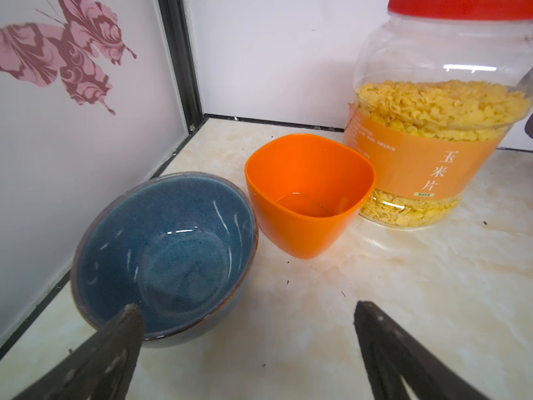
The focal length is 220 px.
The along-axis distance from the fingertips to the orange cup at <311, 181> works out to 189mm.
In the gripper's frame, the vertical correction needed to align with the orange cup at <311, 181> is 25mm down.
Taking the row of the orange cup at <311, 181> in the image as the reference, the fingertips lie below it.
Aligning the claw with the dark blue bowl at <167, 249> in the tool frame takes 80mm left and 63mm down.
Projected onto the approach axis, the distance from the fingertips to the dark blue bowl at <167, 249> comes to 116mm.
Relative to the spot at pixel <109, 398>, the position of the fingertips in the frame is higher.
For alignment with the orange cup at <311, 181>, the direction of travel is right.
